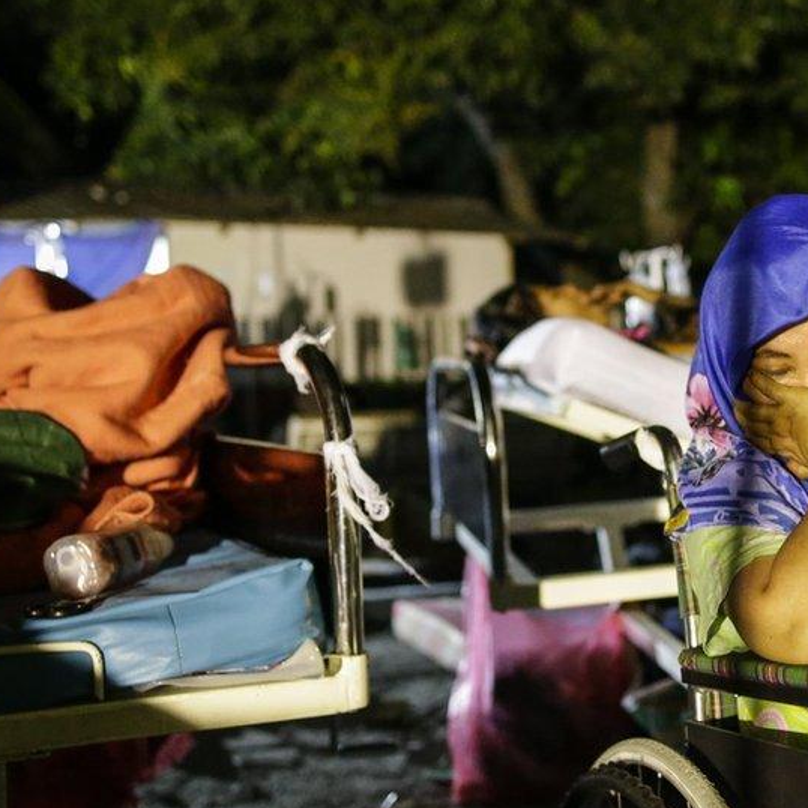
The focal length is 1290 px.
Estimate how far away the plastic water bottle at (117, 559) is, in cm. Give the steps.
Edges: (43, 573), (174, 549)
True span ≈ 25.8 cm
Span in pixels = √((174 - 43)² + (573 - 549)²) = 133 px
Distance from the camera = focal length · true span / span in pixels = 1290 · 25.8 / 133 = 250.2 cm
